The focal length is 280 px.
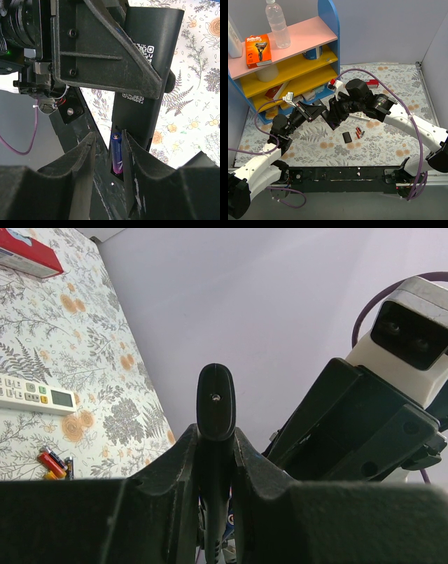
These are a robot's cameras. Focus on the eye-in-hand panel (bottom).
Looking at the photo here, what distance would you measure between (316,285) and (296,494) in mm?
810

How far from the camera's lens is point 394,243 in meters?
0.690

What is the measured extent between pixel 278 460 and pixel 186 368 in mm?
668

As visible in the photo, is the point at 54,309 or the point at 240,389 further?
the point at 240,389

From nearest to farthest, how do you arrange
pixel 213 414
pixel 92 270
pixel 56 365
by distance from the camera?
pixel 213 414, pixel 56 365, pixel 92 270

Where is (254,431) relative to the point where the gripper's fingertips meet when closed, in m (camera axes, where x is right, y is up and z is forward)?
(0.109, -0.078, 0.657)

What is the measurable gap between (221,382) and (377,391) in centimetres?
12.0

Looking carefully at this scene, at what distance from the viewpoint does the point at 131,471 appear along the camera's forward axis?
52.8 centimetres

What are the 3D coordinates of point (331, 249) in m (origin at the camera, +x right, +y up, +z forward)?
(0.300, 0.394, 0.717)

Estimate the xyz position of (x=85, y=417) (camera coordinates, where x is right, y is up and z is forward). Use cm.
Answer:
(-22.4, -3.2, 46.1)

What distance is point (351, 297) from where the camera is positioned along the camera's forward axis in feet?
2.366

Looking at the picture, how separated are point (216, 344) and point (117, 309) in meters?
0.287

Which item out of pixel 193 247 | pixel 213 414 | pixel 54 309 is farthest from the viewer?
pixel 193 247

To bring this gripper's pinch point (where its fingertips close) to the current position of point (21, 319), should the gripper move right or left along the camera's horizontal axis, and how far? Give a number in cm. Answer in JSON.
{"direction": "left", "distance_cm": 29.3}

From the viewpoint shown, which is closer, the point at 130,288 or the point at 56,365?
the point at 56,365

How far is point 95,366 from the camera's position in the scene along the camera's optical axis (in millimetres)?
547

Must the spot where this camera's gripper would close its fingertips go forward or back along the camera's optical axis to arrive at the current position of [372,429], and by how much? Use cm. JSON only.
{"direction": "forward", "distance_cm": 2.3}

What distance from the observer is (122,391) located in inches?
24.03

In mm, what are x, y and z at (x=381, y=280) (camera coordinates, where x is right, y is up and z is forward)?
(424, 305, 704)

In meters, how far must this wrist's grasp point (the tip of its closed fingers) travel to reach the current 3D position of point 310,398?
0.073

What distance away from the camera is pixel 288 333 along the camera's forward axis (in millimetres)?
760

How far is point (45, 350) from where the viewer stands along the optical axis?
427 millimetres

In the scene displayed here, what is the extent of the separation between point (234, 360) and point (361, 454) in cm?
64.5

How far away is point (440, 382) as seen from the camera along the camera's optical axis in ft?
0.558

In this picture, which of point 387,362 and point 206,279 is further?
point 206,279

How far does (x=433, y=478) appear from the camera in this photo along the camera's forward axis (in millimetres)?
667

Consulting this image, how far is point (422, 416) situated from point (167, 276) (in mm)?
785
